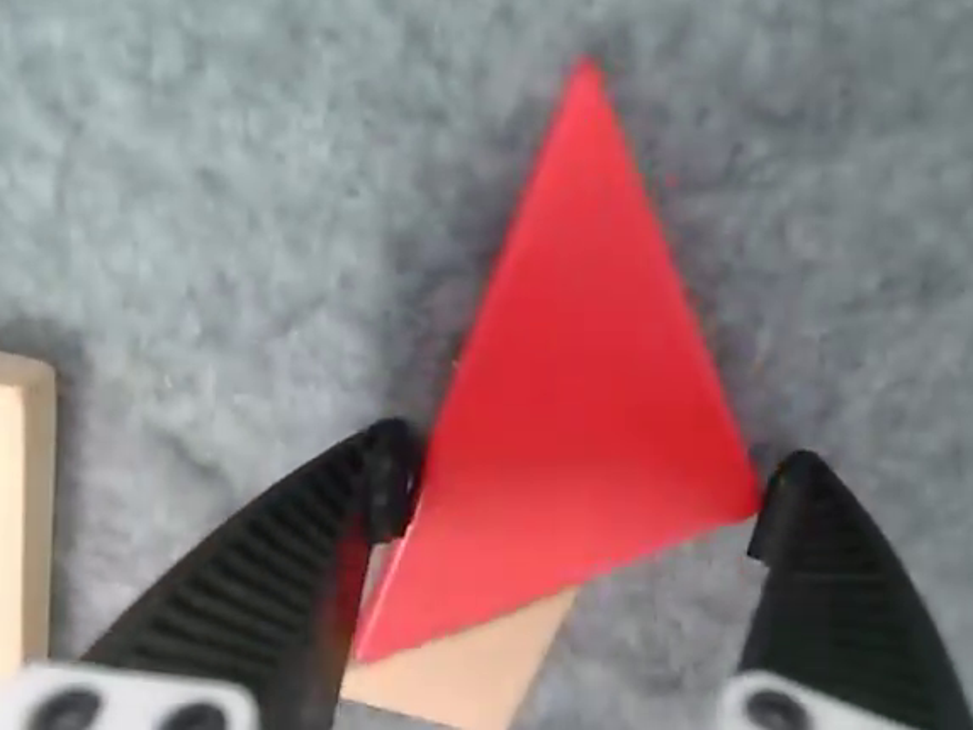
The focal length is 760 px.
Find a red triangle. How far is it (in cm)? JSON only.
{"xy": [586, 449], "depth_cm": 10.9}
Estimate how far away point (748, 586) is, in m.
0.12
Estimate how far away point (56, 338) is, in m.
0.11
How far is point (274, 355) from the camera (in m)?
0.11
